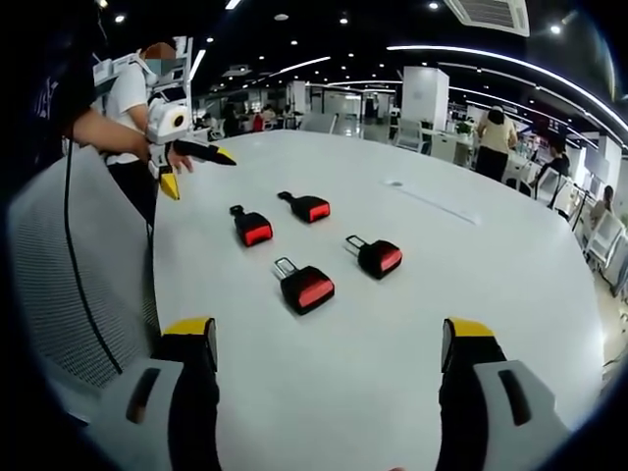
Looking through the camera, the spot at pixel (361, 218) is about 41.1 centimetres away.
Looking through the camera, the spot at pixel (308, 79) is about 505.9 centimetres away.
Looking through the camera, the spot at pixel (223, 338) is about 18.9 centimetres away.
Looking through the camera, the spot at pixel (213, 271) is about 27.5 centimetres away.
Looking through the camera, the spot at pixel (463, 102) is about 397.2 centimetres away.
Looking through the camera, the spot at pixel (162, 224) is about 38.7 centimetres away.
